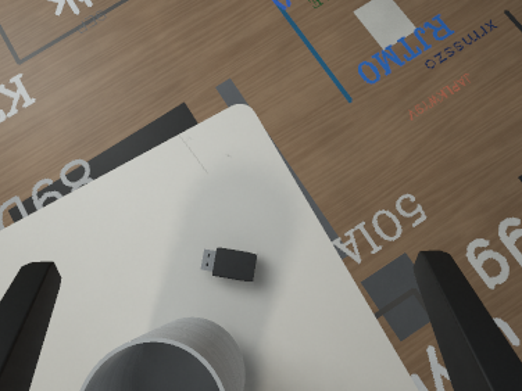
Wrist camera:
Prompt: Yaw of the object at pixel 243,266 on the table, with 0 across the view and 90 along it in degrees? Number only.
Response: 9

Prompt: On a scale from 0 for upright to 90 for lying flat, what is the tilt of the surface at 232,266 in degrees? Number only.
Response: 90

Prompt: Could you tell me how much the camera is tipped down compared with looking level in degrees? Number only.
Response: 80

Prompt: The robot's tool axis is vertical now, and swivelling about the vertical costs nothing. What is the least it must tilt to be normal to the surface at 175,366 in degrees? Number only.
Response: 0

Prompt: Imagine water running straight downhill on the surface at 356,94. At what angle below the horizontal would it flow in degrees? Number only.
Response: 0

